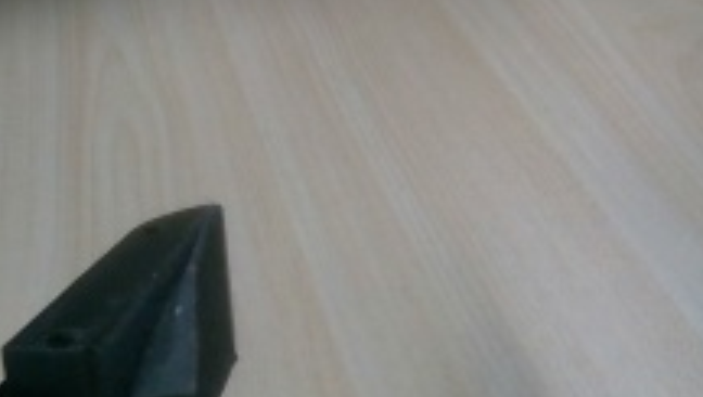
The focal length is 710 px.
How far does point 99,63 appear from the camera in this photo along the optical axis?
0.934ft

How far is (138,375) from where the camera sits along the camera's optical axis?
74 mm

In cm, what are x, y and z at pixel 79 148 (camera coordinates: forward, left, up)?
(25.3, 9.2, 1.7)

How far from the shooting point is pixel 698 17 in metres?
0.231

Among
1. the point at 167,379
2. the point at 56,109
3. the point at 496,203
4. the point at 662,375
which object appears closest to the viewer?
the point at 167,379

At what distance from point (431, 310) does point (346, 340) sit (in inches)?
0.90

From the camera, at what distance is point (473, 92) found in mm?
231

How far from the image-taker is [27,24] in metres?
0.314

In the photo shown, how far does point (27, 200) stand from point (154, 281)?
18.3cm

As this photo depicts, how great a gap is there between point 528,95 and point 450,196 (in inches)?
1.86

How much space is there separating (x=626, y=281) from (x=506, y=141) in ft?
0.195

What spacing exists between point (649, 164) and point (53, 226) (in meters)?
0.182

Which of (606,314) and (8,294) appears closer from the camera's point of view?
(606,314)

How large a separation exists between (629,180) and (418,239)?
6.2 centimetres

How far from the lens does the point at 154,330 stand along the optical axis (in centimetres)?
7.8

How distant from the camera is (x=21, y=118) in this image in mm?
271

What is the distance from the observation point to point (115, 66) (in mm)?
280

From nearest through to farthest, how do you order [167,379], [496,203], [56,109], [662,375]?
[167,379] → [662,375] → [496,203] → [56,109]

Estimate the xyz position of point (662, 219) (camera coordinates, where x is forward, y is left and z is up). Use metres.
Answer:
(0.183, -0.084, -0.006)

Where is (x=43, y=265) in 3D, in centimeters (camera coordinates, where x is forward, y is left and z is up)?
(22.1, 9.1, -2.0)

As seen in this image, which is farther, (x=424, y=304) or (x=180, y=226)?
(x=424, y=304)

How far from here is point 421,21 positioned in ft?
0.857

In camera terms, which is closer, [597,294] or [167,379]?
[167,379]
